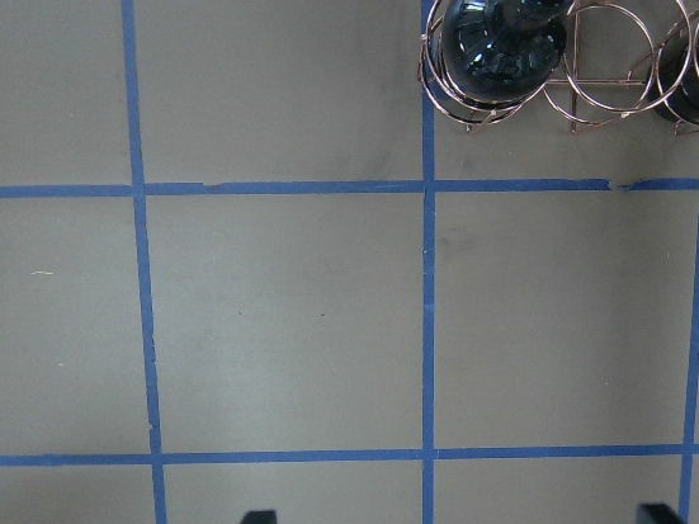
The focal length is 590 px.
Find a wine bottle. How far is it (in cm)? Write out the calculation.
Position in the image: (503, 45)
Edges: (443, 51), (562, 51)
Size in pixels = 562 - 443 = 119 px
Actual size ≈ 6.6 cm
Distance from the camera = focal length × actual size / size in pixels = 590 × 6.6 / 119 = 32.7 cm
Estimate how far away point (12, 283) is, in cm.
50.3
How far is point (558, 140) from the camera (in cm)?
49.4
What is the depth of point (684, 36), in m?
0.407
